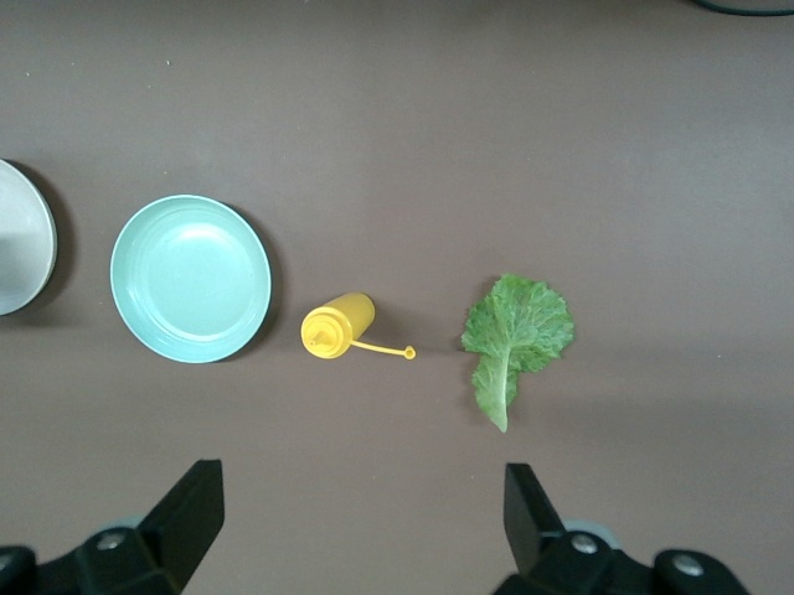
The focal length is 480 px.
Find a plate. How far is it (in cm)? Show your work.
Pixel: (189, 260)
Edge pixels: (130, 218), (250, 337)
Size in the image = sqrt((250 - 130)^2 + (337 - 218)^2) = 169 px
Physical size: about 19.7 cm
Depth = focal length * physical size / size in the image = 480 * 19.7 / 169 = 56.0 cm
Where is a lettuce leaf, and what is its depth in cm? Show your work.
Pixel: (519, 327)
Edge pixels: (475, 387), (548, 288)
Size in the image = sqrt((548 - 475)^2 + (387 - 288)^2) = 123 px
Physical size: about 13.9 cm
Depth = focal length * physical size / size in the image = 480 * 13.9 / 123 = 54.2 cm
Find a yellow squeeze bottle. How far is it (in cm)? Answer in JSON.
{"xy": [335, 325], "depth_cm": 42.2}
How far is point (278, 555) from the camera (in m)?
0.626
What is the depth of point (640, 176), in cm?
52.2
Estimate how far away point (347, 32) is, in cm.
53.3
